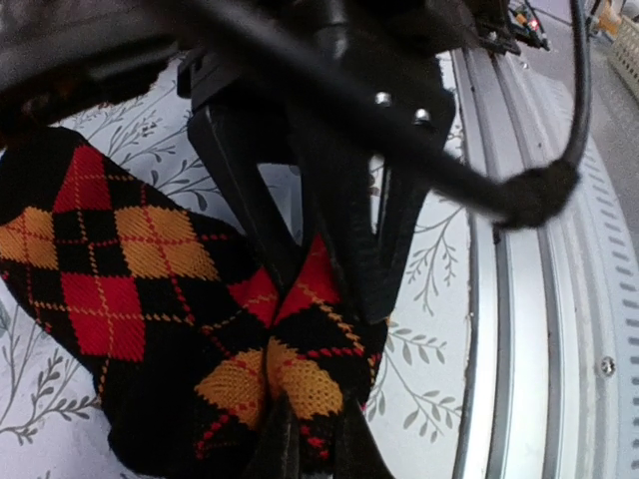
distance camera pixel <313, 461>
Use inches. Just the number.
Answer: 2.6
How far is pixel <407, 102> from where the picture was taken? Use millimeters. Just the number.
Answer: 84
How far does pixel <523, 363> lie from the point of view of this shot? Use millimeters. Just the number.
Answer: 120
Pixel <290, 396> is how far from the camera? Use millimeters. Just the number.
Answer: 79
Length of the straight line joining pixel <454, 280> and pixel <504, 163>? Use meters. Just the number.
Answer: 0.095
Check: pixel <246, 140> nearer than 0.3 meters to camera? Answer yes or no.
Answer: Yes.
